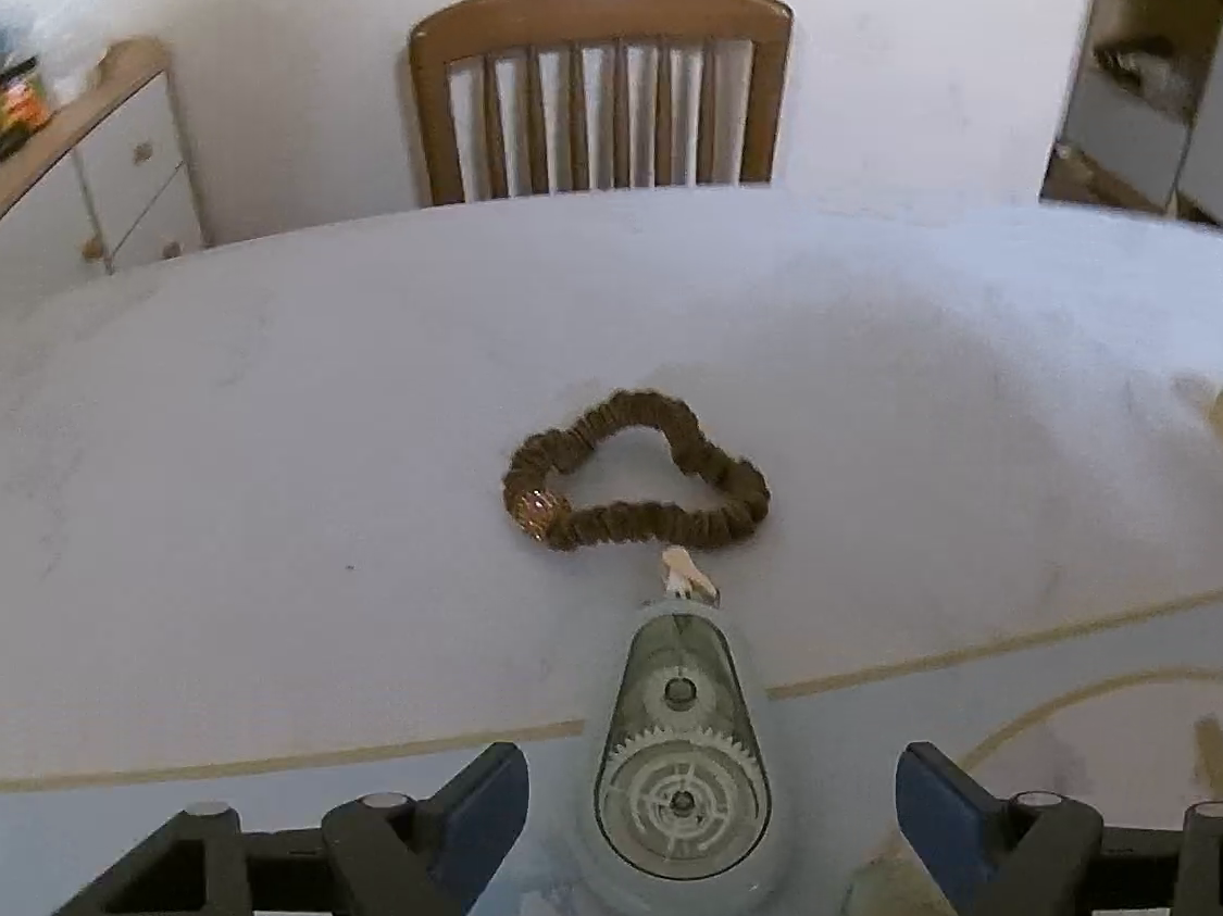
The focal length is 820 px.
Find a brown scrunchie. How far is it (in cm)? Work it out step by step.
Pixel: (544, 513)
Opposite edges: (506, 471), (754, 468)
Size in the image = √((754 - 506)² + (471 - 468)²) = 248 px
Real size ≈ 7.7 cm
Distance from the camera = focal length · real size / size in the image = 820 · 7.7 / 248 = 25.5 cm
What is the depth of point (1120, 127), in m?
2.288
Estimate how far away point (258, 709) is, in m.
0.198
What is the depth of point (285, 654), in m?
0.209
